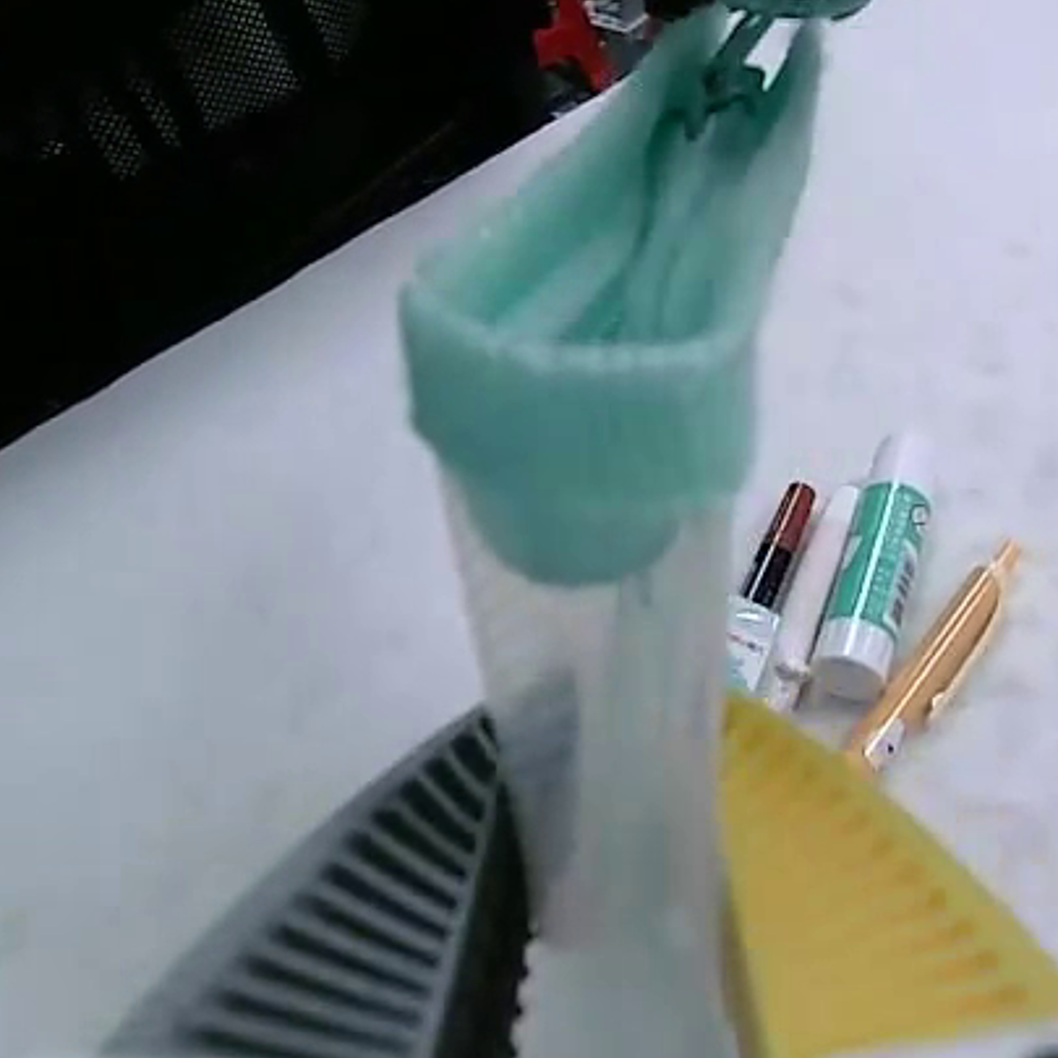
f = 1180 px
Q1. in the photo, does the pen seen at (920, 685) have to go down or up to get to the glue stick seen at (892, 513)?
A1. up

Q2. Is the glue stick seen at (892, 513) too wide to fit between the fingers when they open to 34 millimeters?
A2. nope

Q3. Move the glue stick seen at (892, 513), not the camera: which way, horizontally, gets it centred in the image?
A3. left

